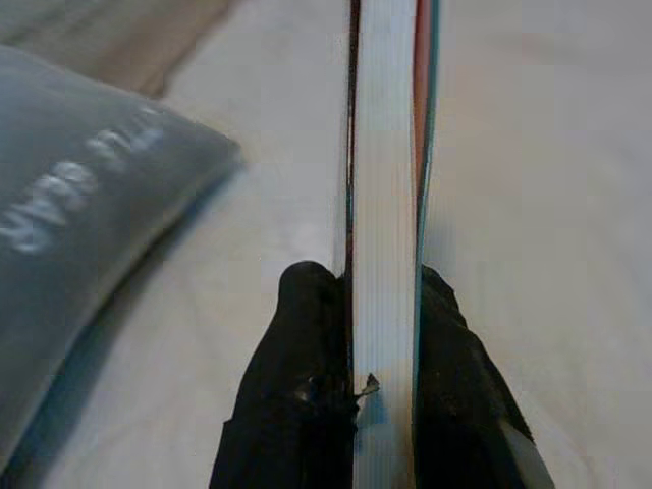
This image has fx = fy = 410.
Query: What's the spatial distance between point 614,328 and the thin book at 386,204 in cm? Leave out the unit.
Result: 22.0
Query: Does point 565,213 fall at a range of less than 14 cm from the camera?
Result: no
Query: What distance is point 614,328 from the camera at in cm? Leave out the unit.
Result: 22.2
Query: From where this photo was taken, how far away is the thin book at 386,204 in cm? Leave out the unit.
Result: 6.6
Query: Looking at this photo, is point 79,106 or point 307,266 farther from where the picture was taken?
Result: point 79,106
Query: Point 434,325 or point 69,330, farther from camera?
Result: point 69,330
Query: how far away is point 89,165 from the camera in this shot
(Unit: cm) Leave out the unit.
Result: 24.4
